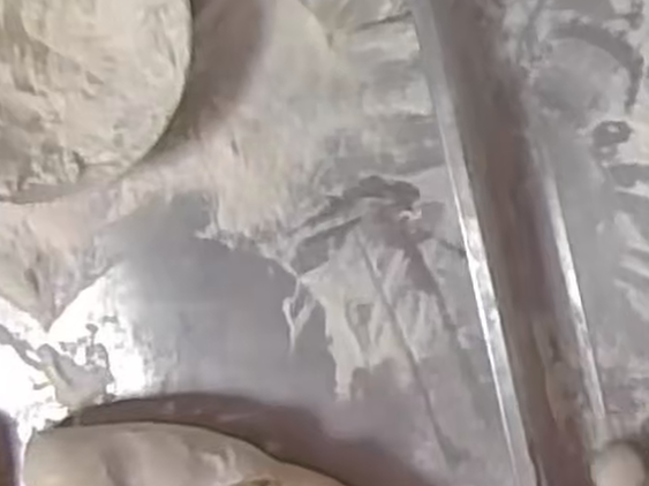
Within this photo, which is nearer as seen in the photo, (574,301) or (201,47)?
(574,301)

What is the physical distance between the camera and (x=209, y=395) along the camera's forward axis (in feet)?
1.81

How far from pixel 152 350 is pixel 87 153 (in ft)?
0.39

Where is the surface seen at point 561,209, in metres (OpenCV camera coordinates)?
(0.125, -0.018, 0.477)

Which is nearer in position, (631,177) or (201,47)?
(631,177)

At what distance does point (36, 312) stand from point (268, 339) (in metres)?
0.14

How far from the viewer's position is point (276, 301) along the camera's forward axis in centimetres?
53.6

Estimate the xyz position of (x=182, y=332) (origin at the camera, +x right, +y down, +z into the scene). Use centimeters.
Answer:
(-8.1, 5.2, 55.1)

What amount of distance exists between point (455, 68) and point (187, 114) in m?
0.18

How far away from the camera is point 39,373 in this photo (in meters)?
0.57

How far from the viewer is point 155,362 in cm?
55.4

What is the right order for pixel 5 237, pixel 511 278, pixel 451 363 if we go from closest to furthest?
1. pixel 511 278
2. pixel 451 363
3. pixel 5 237

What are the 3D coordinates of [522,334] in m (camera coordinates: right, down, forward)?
(0.103, 0.047, 0.469)

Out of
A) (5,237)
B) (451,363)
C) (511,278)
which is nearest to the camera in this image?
(511,278)

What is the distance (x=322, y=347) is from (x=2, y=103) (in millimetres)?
229

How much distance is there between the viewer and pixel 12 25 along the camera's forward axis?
0.56 m

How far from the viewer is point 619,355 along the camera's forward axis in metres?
0.48

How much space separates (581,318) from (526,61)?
140 millimetres

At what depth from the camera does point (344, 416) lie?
1.733ft

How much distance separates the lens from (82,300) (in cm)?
56.4

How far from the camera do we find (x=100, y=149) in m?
0.52

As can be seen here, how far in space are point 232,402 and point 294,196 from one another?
0.411ft
